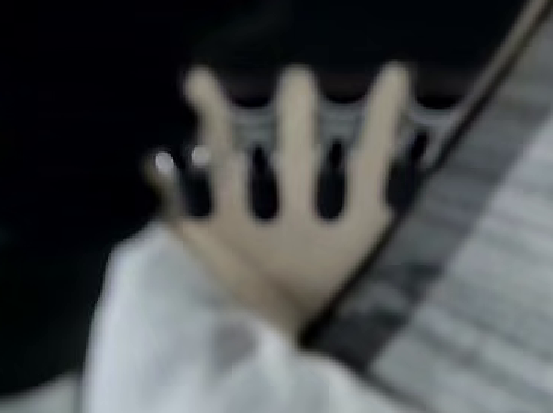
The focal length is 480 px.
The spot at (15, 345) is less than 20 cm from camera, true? Yes
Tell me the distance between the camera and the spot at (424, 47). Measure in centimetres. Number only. 8.6
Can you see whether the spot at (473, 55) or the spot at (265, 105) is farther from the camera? spot at (265, 105)
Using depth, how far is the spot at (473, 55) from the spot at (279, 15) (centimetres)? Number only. 3.5
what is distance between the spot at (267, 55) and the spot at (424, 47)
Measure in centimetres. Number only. 2.7
